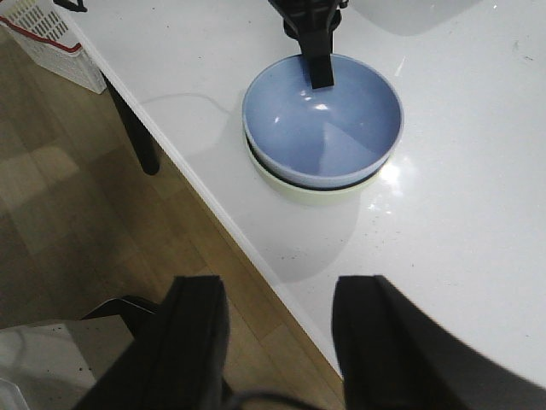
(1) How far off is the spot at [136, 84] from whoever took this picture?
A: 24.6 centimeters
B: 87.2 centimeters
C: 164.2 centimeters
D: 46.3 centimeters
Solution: D
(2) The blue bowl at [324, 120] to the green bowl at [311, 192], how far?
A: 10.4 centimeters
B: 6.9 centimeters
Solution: A
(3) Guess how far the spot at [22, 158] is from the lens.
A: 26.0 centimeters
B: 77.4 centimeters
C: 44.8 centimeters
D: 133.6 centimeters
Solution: D
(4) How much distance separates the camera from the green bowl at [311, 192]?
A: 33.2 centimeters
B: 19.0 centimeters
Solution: A
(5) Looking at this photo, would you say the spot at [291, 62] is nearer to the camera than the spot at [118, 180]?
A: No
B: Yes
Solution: B
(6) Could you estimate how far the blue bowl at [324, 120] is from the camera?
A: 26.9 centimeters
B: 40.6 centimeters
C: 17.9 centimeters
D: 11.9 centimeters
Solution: B
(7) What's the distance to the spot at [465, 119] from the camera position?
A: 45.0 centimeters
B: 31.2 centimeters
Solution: A
